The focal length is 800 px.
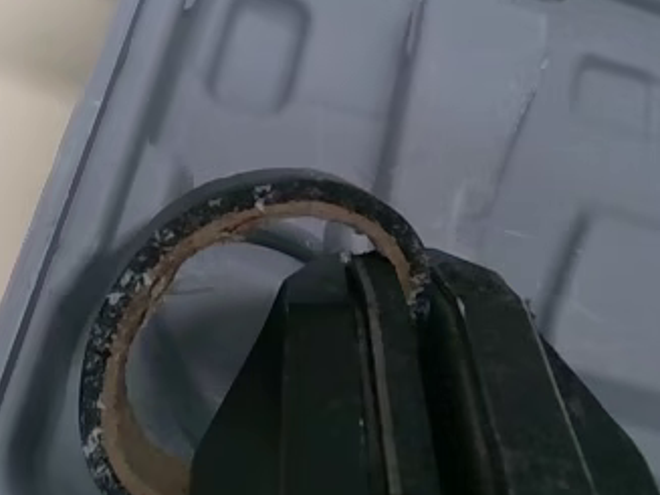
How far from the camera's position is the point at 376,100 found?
0.410 ft

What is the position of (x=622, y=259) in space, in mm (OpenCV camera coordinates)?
(46, 2, 126)

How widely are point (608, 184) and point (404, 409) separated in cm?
8.1

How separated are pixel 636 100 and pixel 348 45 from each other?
2.06 inches

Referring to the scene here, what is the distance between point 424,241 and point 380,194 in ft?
0.035

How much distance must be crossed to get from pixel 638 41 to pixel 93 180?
100 mm

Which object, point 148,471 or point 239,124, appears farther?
point 239,124

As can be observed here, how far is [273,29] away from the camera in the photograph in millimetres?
128

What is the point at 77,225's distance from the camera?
0.326ft

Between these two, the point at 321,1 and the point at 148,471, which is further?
the point at 321,1

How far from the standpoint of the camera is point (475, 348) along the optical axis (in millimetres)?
70

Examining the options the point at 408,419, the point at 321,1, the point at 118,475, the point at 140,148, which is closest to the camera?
the point at 408,419

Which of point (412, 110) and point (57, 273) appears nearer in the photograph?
point (57, 273)

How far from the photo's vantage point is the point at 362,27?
12.9 cm

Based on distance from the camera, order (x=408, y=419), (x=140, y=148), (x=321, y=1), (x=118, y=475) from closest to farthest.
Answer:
(x=408, y=419) < (x=118, y=475) < (x=140, y=148) < (x=321, y=1)

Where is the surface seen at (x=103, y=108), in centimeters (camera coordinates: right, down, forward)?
(-3.0, -1.9, 10.5)

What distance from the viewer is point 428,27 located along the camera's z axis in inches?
4.81

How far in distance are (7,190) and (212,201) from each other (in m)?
0.053

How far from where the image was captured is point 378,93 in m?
0.125

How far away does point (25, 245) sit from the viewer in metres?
0.096

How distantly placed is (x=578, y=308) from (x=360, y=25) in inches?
2.23

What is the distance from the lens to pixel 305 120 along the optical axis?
4.82 inches

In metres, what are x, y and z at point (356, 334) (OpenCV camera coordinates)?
(0.002, 0.008, 0.073)
